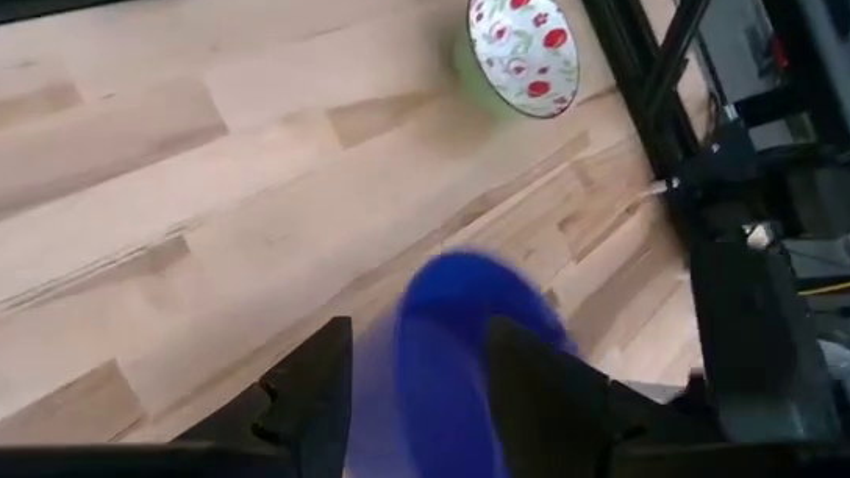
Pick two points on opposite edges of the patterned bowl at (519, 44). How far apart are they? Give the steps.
Physical size ≈ 9.5 cm
Edge pixels: (470, 30), (577, 58)
Apparent size = √((577 − 470)² + (58 − 30)²) = 111 px
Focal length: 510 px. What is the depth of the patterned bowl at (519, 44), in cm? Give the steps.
Distance = focal length × physical size ÷ apparent size = 510 × 9.5 ÷ 111 = 43.6 cm
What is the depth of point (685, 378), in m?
0.535
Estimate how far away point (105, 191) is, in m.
0.280
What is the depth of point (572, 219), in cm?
48.2
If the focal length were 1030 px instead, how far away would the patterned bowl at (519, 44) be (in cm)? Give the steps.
Distance = focal length × physical size ÷ apparent size = 1030 × 9.5 ÷ 111 = 88.2 cm
